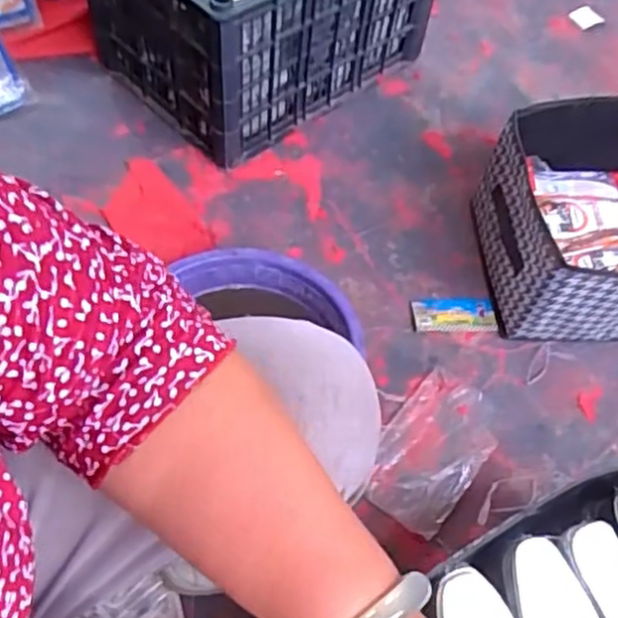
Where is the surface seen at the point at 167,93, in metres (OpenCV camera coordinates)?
(-0.237, -0.361, 1.200)

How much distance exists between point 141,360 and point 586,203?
928 mm

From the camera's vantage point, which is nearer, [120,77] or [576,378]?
[576,378]

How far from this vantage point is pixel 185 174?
3.841 feet

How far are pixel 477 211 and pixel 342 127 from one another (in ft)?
1.016

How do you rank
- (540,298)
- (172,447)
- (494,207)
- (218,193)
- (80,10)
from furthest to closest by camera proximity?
(80,10)
(218,193)
(494,207)
(540,298)
(172,447)

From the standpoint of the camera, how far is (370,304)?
1.031 meters

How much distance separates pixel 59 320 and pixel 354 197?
34.91 inches

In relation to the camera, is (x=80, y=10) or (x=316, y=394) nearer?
(x=316, y=394)

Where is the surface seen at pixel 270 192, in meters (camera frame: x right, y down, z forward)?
(-0.061, -0.190, 1.151)

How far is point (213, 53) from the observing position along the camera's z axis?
987 millimetres

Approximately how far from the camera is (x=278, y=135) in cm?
120.6

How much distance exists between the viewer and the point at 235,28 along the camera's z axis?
958 millimetres

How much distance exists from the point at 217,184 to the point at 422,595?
938 millimetres

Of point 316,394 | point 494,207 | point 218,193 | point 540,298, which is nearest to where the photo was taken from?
point 316,394

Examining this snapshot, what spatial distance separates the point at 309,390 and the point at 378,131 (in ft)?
3.091

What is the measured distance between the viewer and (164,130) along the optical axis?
121.8 cm

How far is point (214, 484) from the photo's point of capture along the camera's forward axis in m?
0.315

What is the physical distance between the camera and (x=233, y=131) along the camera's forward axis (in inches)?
43.81

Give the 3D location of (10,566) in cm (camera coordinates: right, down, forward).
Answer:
(-12.1, 10.5, 28.6)

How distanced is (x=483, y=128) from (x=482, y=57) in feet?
0.641

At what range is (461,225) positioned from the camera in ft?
3.667

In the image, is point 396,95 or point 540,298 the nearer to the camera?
point 540,298
